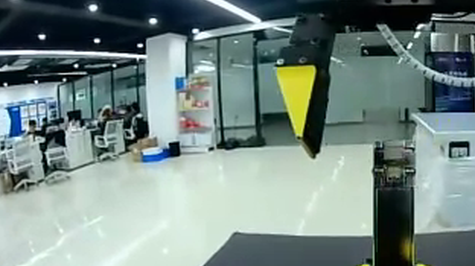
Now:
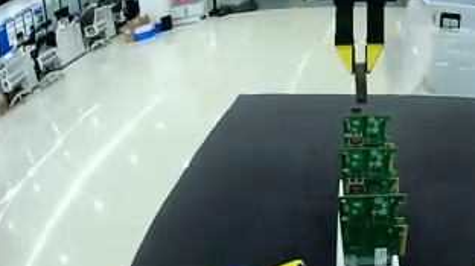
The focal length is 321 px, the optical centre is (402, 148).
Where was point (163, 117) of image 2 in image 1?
[166, 245]
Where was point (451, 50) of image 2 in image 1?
[462, 180]
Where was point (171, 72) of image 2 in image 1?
[176, 200]
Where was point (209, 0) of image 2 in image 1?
[217, 132]
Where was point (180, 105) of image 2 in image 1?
[184, 235]
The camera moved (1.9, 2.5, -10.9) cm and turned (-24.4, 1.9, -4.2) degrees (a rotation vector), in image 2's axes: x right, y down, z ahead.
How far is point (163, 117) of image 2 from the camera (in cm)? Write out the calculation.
Match in image 1: (166, 245)
Lens distortion: too large to triangulate
Depth by eye ≈ 208.8 cm
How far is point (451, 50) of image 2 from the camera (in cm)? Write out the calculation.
Match in image 1: (462, 180)
Lens distortion: small
Without the rotation = (462, 180) rotated by (24.4, -1.9, 4.2) degrees = (456, 44)
Shift in y = 44 - 50 = -6 px, too small to triangulate
Depth by eye ≈ 236.0 cm
